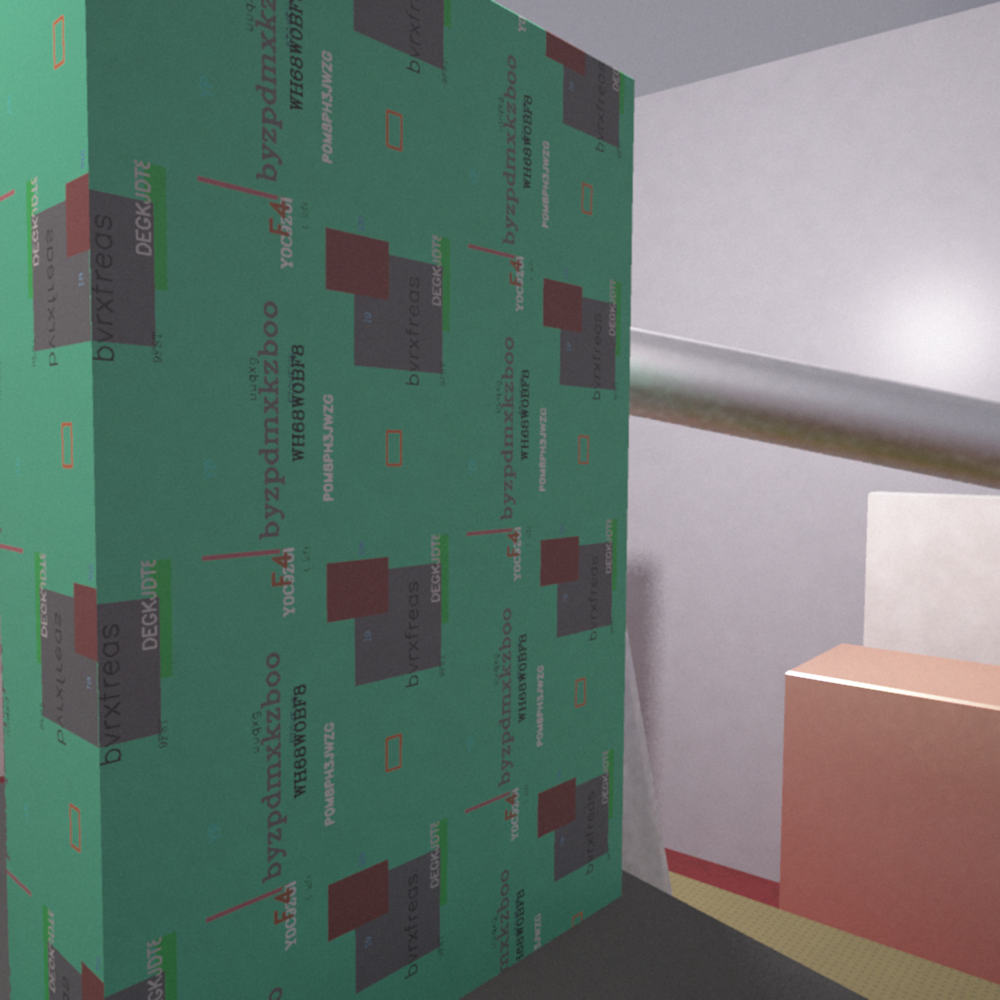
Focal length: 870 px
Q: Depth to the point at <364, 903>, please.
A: 23cm, roughly.
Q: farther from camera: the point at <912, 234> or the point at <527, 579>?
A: That would be the point at <912, 234>.
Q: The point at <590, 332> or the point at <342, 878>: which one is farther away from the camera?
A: I'd go with the point at <590, 332>.
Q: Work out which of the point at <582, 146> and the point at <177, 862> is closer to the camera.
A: The point at <177, 862> sits closer.
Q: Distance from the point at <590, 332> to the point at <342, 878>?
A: approx 18cm
